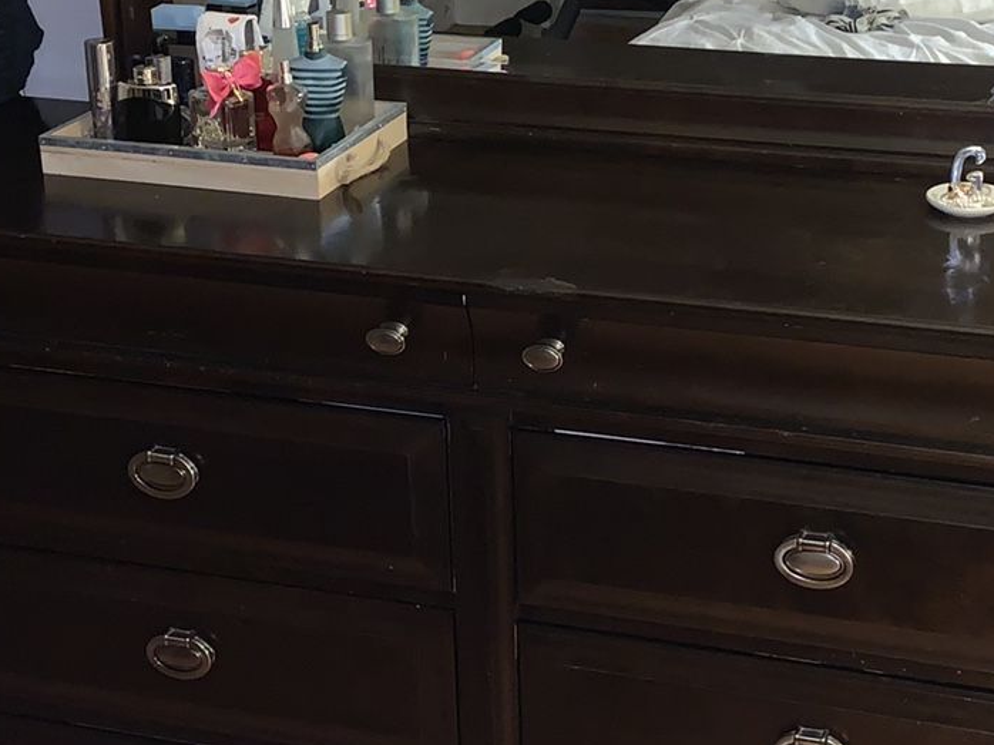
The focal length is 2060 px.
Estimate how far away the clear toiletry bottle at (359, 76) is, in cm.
235.4
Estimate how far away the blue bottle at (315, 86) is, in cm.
228.3
